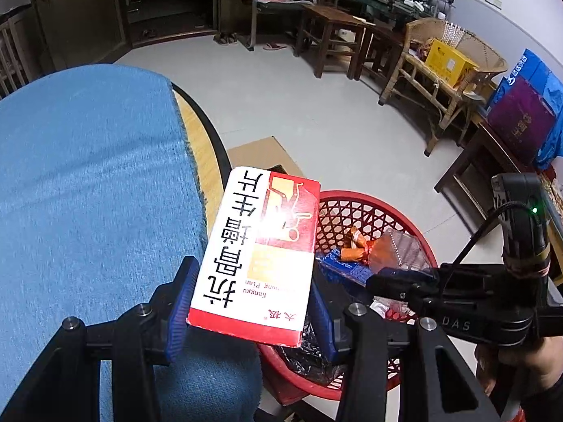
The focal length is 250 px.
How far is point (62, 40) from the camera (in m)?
1.11
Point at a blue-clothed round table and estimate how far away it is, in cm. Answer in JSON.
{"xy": [65, 204], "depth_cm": 21.0}
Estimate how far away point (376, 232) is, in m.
0.31
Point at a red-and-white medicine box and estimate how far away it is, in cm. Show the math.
Position in the image: (255, 256)
Edge pixels: (207, 244), (312, 266)
Apparent size = √((312 - 207)² + (266 - 244)²) = 107 px
Physical size ≈ 4.6 cm
Distance from the camera = focal length · physical size / apparent size = 250 · 4.6 / 107 = 10.7 cm
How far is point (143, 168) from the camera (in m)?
0.24
